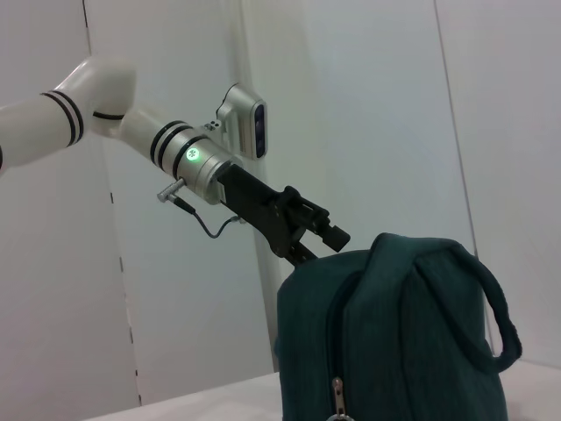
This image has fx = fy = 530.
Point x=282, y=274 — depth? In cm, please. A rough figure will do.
I'd estimate 126 cm.

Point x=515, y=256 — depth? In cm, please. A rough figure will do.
I'd estimate 67 cm.

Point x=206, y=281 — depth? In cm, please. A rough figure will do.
I'd estimate 132 cm.

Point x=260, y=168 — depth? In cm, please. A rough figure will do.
I'd estimate 126 cm.

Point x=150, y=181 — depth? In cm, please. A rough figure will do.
I'd estimate 128 cm.

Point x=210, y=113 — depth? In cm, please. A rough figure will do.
I'd estimate 126 cm.

